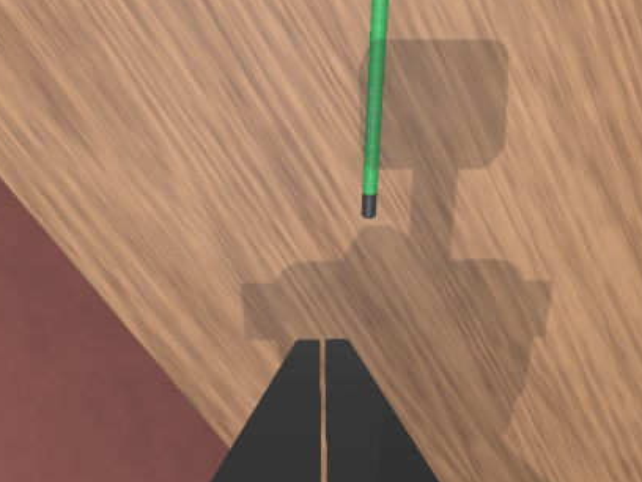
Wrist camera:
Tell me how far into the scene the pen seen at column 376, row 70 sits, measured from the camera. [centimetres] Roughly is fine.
That's 38 centimetres.
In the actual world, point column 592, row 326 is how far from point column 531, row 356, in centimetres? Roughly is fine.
approx 4 centimetres
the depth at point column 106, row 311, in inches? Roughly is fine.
Depth: 43 inches.
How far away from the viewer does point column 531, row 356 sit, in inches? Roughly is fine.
Its depth is about 18 inches.
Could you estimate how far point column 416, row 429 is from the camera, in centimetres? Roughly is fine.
I'd estimate 49 centimetres.
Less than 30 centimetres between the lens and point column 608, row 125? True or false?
False.
